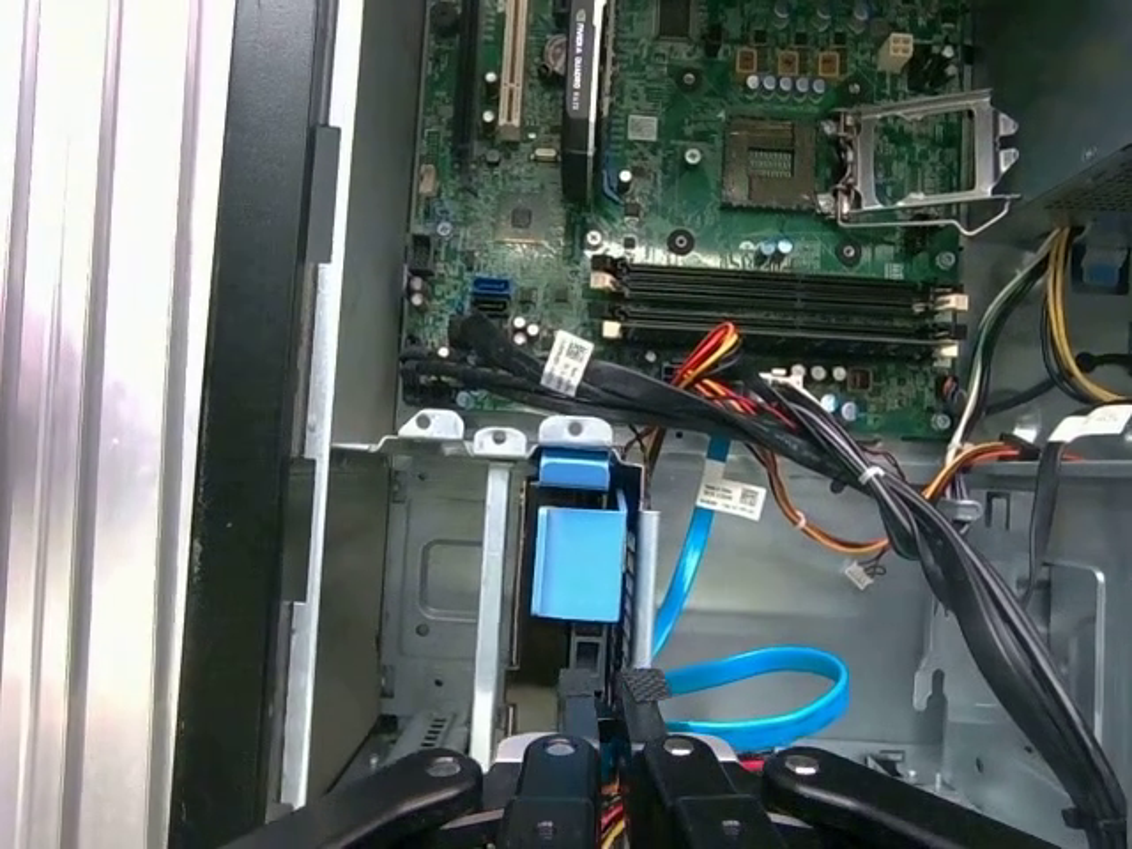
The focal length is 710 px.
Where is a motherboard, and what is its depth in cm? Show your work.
Position in the image: (634, 163)
Edge pixels: (414, 200), (947, 219)
Apparent size = √((947 - 414)² + (219 - 200)²) = 533 px
Real size ≈ 23.3 cm
Depth = focal length × real size / apparent size = 710 × 23.3 / 533 = 31.0 cm
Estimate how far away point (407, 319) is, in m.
0.31
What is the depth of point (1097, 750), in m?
0.19
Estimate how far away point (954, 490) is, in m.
0.29
